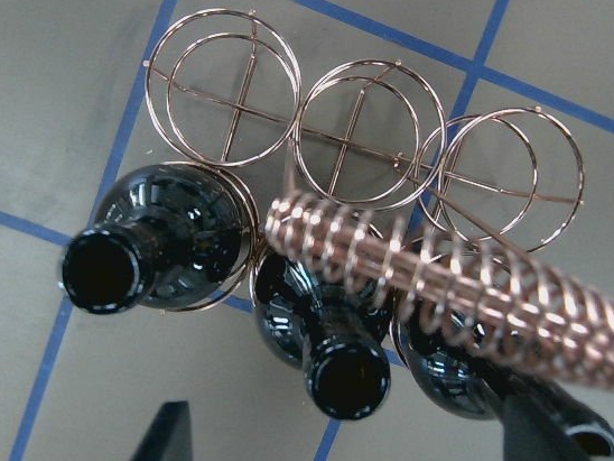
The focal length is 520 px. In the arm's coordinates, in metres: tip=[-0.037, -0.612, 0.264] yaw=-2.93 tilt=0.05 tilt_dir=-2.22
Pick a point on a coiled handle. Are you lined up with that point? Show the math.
Coiled handle: at (550, 328)
Where the gripper would land: (339, 392)
Gap right in the picture: about 0.037 m
Gap up in the picture: about 0.039 m
Picture right, in the arm's axes = (cos(yaw), sin(yaw)) = (cos(-2.93), sin(-2.93)) = (-0.978, -0.210)
Picture up, in the arm's axes = (-sin(yaw), cos(yaw)) = (0.210, -0.978)
Move = gap right * picture right + gap up * picture up = 0.037 * (-0.978, -0.210) + 0.039 * (0.210, -0.978) = (-0.028, -0.046) m
Target = tip + move = (-0.037, -0.612) + (-0.028, -0.046) = (-0.065, -0.658) m
Distance to move = sqrt((-0.028)^2 + (-0.046)^2) = 0.054 m
Lined up (within 0.02 m)? 0.054 >= 0.02, so no
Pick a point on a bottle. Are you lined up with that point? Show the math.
Bottle: at (171, 236)
Where the gripper would land: (339, 392)
Gap right in the picture: about -0.061 m
Gap up in the picture: about 0.050 m
Picture right, in the arm's axes = (cos(yaw), sin(yaw)) = (cos(-2.93), sin(-2.93)) = (-0.978, -0.210)
Picture up, in the arm's axes = (-sin(yaw), cos(yaw)) = (0.210, -0.978)
Move = gap right * picture right + gap up * picture up = -0.061 * (-0.978, -0.210) + 0.050 * (0.210, -0.978) = (0.070, -0.036) m
Target = tip + move = (-0.037, -0.612) + (0.070, -0.036) = (0.033, -0.648) m
Distance to move = sqrt(0.070^2 + (-0.036)^2) = 0.079 m
Lined up (within 0.02 m)? 0.079 >= 0.02, so no
